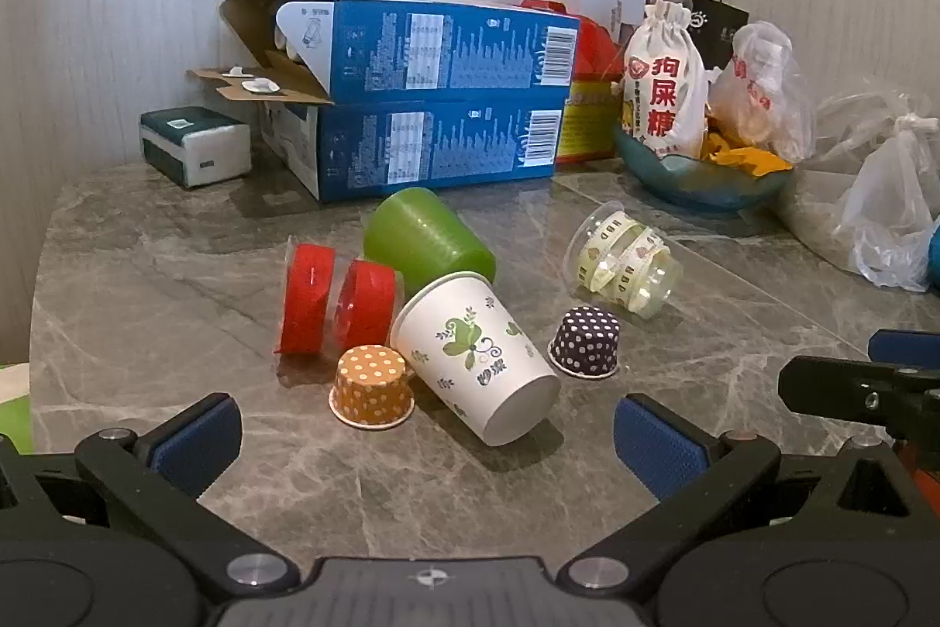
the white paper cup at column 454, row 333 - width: 0.055 metres
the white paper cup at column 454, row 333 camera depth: 0.298 metres
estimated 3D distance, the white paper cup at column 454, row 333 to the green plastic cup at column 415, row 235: 0.118 metres
